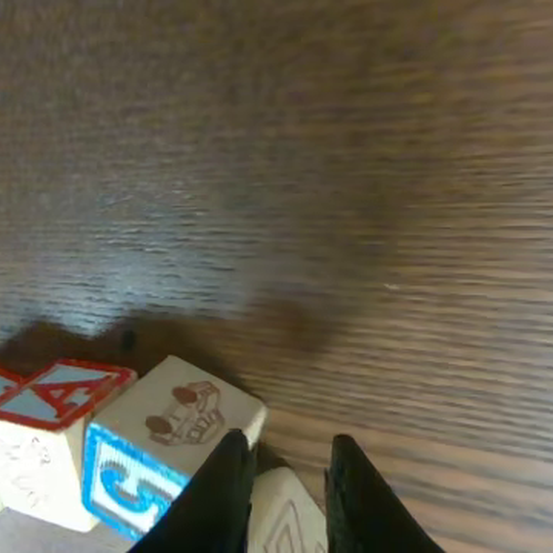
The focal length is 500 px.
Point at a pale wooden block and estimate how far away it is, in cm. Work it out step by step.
Pixel: (155, 435)
Endpoints: (84, 504), (229, 384)
Apparent size = √((229 - 84)² + (504 - 384)²) = 188 px
Real size ≈ 4.3 cm
Distance from the camera = focal length × real size / apparent size = 500 × 4.3 / 188 = 11.4 cm
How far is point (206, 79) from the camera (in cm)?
10.1
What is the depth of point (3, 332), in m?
0.157
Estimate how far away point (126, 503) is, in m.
0.109
